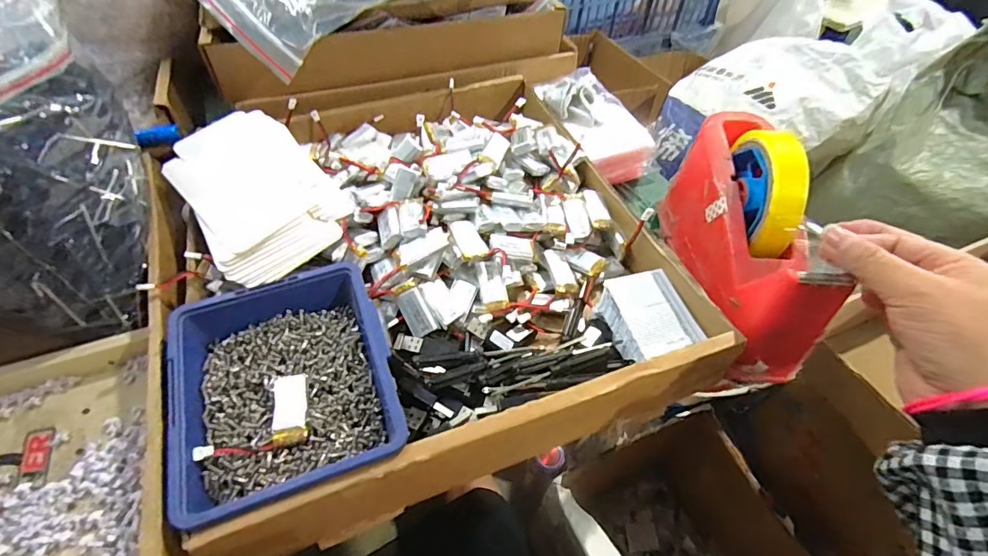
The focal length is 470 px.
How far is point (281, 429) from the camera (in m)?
0.277
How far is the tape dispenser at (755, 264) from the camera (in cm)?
35.3
